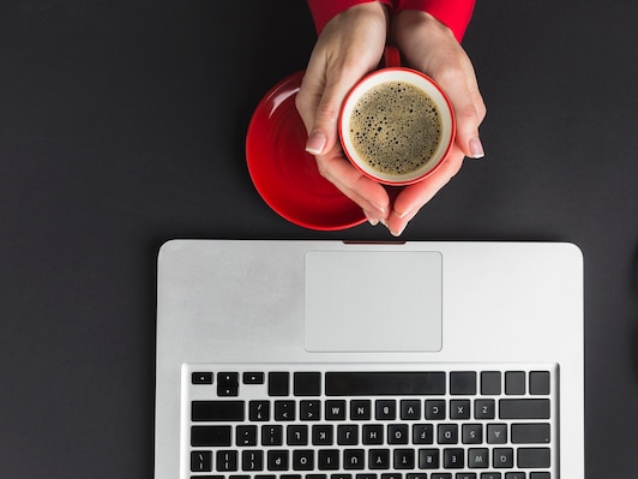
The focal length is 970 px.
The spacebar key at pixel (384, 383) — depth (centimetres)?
74.4 cm.

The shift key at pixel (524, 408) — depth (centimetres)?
75.0 cm.

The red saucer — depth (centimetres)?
74.7 cm.

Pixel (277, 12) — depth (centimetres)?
75.9 cm.

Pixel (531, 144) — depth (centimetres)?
76.9 cm.

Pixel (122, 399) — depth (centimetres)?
75.2 cm.

